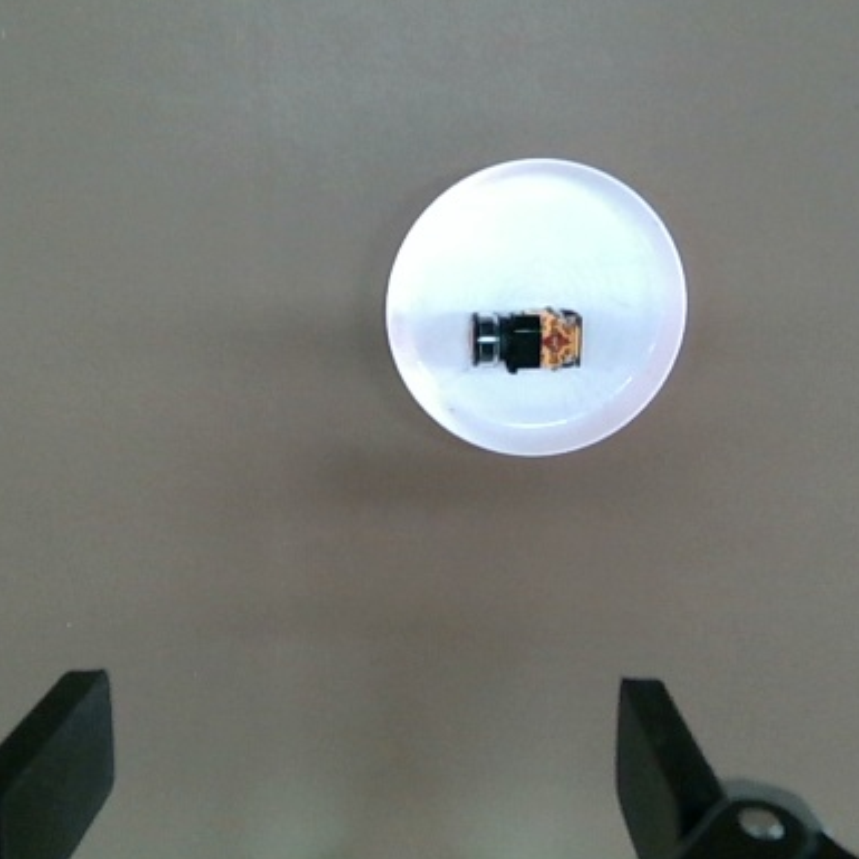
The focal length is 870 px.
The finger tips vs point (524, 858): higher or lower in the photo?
higher
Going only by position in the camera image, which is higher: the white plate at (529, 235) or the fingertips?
the white plate at (529, 235)
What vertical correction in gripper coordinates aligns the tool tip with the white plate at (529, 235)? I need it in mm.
109 up
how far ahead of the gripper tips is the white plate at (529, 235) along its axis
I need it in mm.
390
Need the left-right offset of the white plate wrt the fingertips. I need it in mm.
77 right
